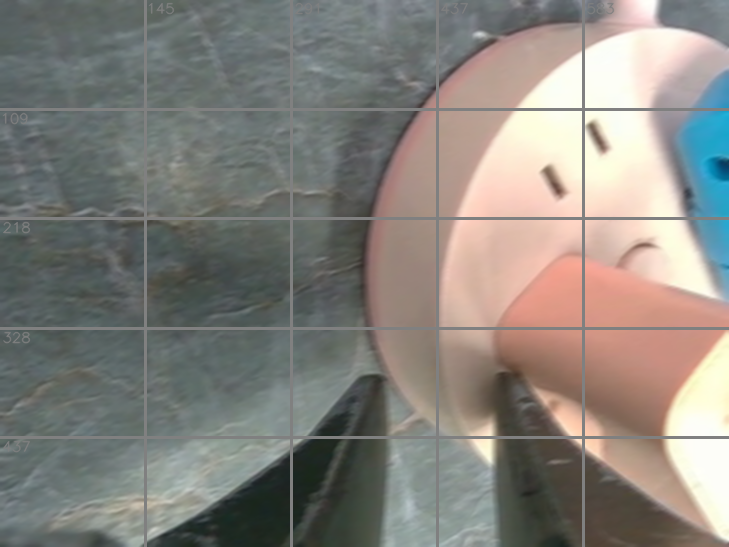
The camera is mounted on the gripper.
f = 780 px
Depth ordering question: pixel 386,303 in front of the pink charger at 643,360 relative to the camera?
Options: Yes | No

No

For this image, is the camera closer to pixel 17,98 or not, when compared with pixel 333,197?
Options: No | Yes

Yes

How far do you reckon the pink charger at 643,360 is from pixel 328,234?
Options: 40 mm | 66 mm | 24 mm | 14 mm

66 mm

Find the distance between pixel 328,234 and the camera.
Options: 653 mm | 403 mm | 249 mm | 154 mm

154 mm

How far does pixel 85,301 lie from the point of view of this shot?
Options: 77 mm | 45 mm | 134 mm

134 mm

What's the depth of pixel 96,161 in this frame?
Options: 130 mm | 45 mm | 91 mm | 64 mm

130 mm

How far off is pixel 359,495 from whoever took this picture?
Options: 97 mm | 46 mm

97 mm

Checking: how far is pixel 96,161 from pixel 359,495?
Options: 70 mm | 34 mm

70 mm

